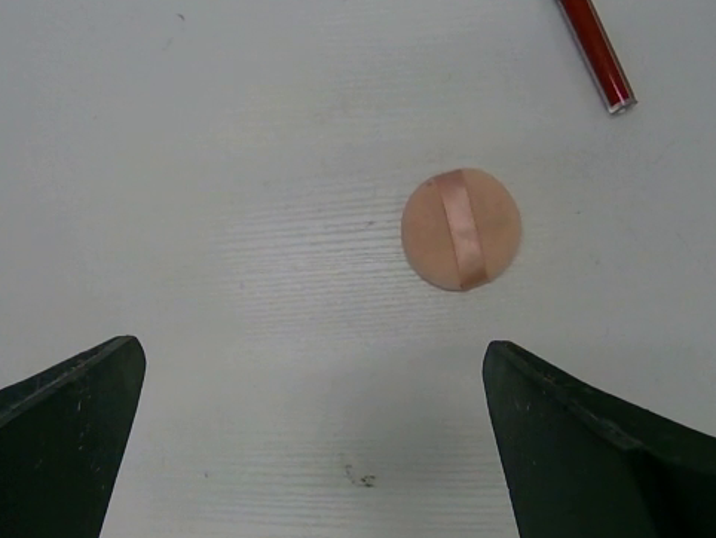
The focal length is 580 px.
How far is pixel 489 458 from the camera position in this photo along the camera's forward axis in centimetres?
28.2

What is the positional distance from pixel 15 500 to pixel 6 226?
27.9cm

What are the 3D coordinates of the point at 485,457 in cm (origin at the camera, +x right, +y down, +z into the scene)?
(6.2, 9.2, 28.2)

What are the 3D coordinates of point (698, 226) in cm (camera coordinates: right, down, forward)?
(16.2, -2.0, 28.2)

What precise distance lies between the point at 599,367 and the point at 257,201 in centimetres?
18.9

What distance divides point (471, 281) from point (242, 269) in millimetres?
117

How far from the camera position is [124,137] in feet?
1.04

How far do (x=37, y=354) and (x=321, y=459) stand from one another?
0.17 metres

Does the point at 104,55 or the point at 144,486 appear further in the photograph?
the point at 104,55

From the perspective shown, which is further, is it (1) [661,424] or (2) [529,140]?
(2) [529,140]

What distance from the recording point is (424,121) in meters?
0.30

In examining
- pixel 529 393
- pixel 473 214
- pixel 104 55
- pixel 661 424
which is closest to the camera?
pixel 661 424

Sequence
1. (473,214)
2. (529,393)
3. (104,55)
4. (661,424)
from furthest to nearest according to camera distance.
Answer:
(104,55)
(473,214)
(529,393)
(661,424)

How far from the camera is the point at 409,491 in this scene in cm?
28.5

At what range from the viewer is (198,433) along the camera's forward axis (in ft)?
0.98

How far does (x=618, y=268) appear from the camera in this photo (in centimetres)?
28.4

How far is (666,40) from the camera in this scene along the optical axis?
291mm

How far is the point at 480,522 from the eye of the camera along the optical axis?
28.0cm

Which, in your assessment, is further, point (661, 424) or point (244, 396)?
point (244, 396)

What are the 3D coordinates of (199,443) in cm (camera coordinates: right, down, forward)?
(-8.3, 9.1, 29.7)

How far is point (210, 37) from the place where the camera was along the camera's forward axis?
0.32 metres

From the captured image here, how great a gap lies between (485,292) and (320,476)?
0.12m

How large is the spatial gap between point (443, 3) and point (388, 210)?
0.11 metres
